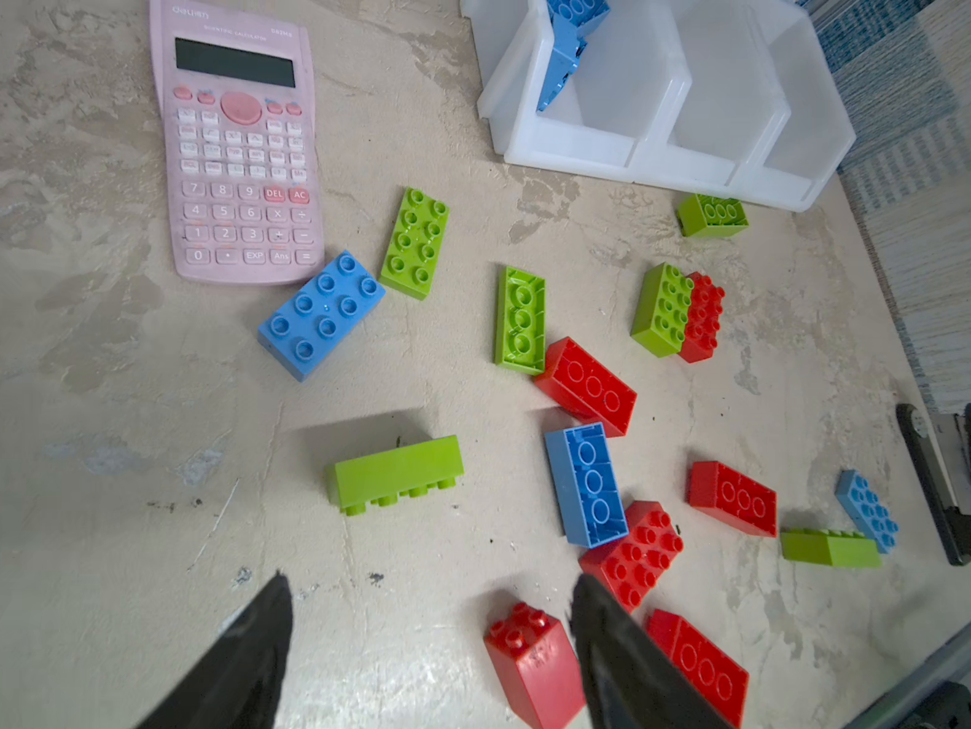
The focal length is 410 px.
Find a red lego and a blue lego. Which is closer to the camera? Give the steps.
Red lego: at (579, 382), depth ≈ 26.7 cm
Blue lego: at (309, 326), depth ≈ 21.1 cm
Depths: 21.1 < 26.7
Answer: blue lego
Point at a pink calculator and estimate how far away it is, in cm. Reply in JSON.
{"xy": [231, 59], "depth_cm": 23.2}
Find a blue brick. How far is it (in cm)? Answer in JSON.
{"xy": [857, 498], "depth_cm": 36.4}
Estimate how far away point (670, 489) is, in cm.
30.1
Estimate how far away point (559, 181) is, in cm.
33.4
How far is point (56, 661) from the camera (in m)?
0.161
